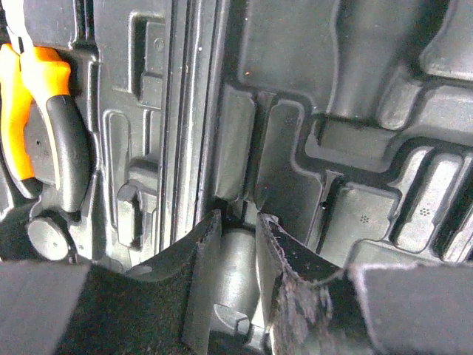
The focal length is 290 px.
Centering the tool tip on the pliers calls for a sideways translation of 0.10 metres to the left.
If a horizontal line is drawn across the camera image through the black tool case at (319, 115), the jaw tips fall below it.
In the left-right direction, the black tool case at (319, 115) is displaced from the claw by 0.03 metres to the right.
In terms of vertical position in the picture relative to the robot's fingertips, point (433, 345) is further down.
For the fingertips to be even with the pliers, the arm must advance 0.05 metres.
